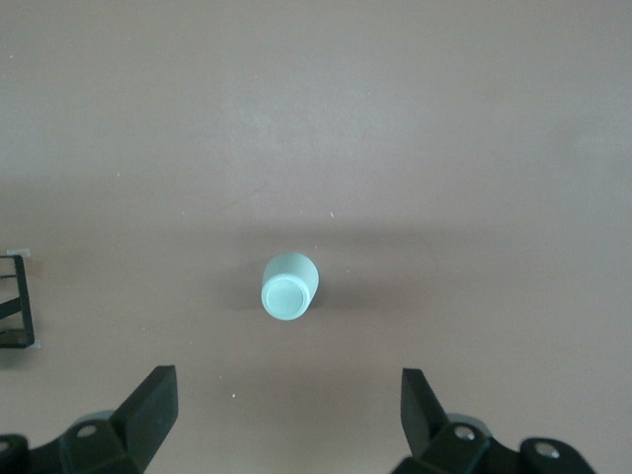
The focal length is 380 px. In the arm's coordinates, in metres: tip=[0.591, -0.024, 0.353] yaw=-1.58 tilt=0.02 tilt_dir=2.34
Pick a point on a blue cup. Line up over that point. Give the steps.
Blue cup: at (290, 276)
Where the gripper would land: (312, 247)
Error right in the image ≈ -0.023 m
Error up in the image ≈ -0.019 m
Image right, in the arm's axes = (cos(yaw), sin(yaw)) = (cos(-1.58), sin(-1.58)) = (-0.009, -1.000)
Image up, in the arm's axes = (-sin(yaw), cos(yaw)) = (1.000, -0.009)
Move = error right × image right + error up × image up = -0.023 × (-0.009, -1.000) + (-0.019) × (1.000, -0.009) = (-0.019, 0.023) m
Target = tip + move = (0.591, -0.024) + (-0.019, 0.023) = (0.572, -0.001) m
Length of the move = √((-0.019)² + 0.023²) = 0.030 m
Lined up already (within 0.02 m)? 0.030 ≥ 0.02, so no
